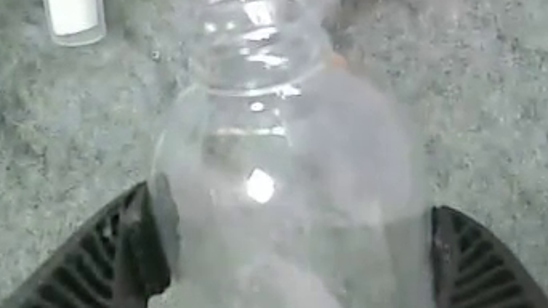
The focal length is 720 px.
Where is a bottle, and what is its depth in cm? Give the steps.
Pixel: (292, 207)
Edge pixels: (159, 228), (428, 215)
Span in pixels = sqrt((428 - 159)**2 + (228 - 215)**2) = 269 px
Actual span ~ 4.8 cm
Depth = focal length * actual span / span in pixels = 720 * 4.8 / 269 = 12.8 cm
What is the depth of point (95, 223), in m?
0.122
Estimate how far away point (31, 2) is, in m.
0.237
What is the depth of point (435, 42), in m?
0.259
